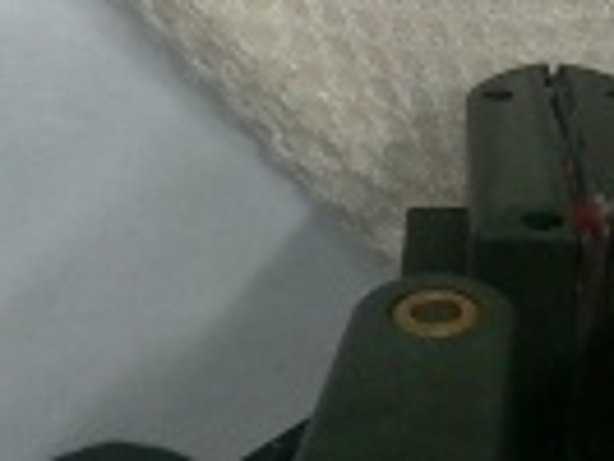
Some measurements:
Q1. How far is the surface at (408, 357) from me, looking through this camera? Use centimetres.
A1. 6.3

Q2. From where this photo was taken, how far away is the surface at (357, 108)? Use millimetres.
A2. 102

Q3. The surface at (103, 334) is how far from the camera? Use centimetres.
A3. 10.3

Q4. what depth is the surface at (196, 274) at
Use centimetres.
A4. 10.5

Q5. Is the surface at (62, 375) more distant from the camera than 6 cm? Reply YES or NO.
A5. YES

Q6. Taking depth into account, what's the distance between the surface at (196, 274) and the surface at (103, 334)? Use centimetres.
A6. 1.0

